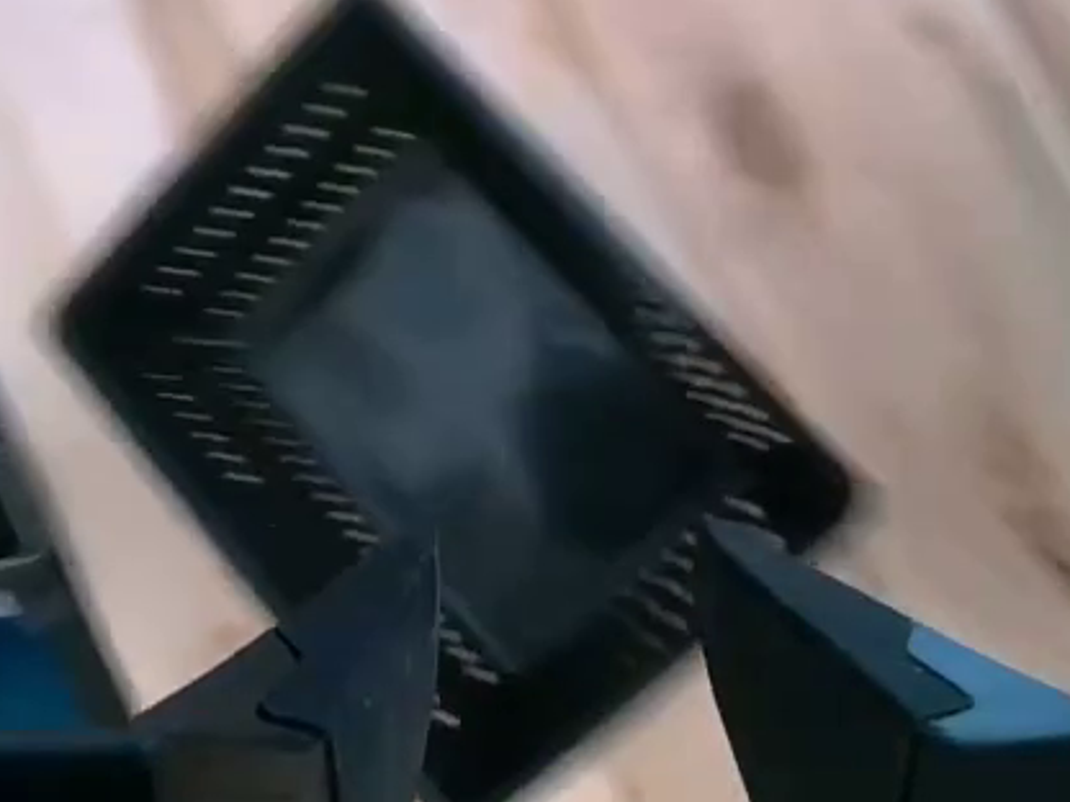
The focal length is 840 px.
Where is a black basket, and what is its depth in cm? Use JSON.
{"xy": [255, 278], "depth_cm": 25.5}
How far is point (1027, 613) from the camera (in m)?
0.209
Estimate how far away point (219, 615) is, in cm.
25.9
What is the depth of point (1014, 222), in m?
0.209
